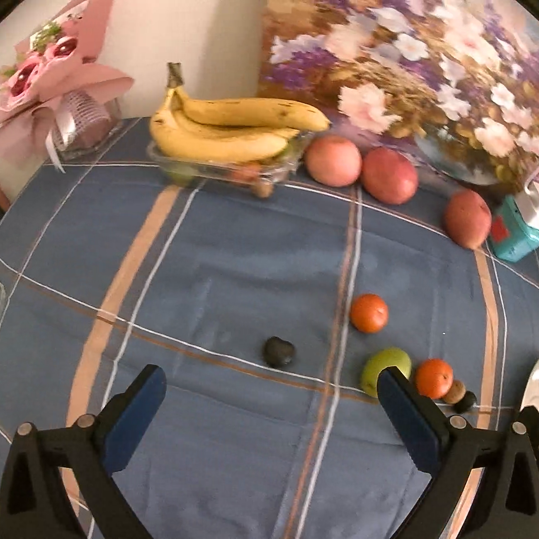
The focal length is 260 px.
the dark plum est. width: 27 mm.
